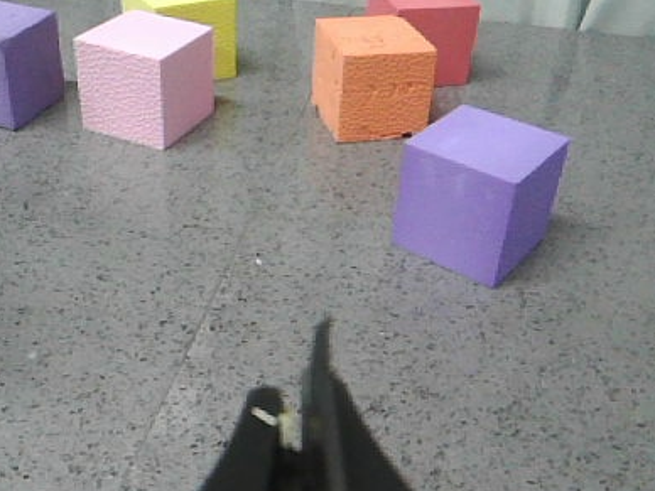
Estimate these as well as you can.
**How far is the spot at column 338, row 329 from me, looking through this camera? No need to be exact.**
It's 0.38 m away.

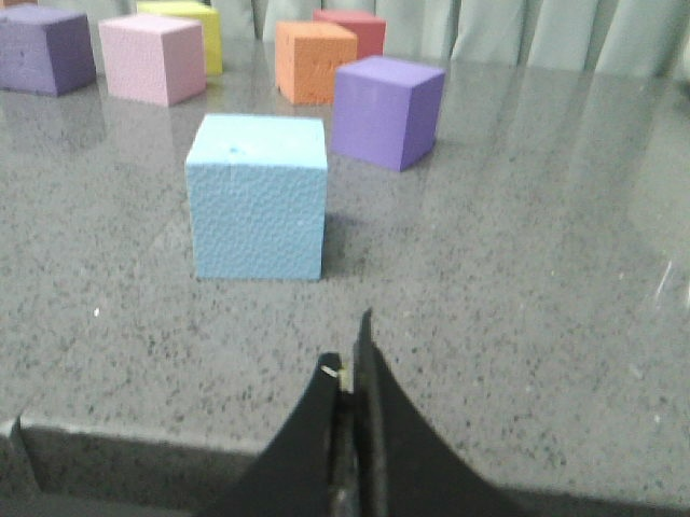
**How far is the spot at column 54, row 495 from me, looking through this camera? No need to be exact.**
It's 0.19 m away.

